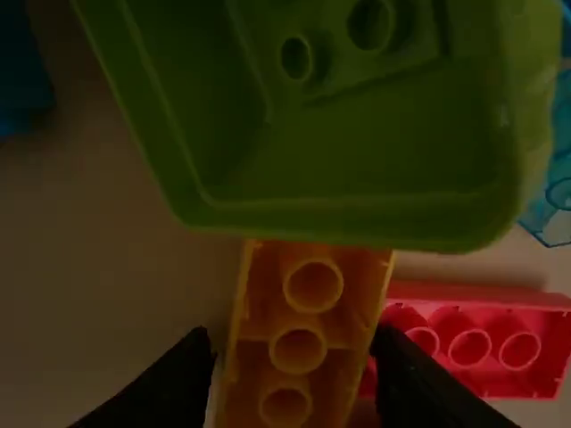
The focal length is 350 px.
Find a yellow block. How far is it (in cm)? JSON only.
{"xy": [299, 350], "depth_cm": 8.0}
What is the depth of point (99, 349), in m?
0.099
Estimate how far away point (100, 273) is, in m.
0.093
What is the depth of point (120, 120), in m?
0.083
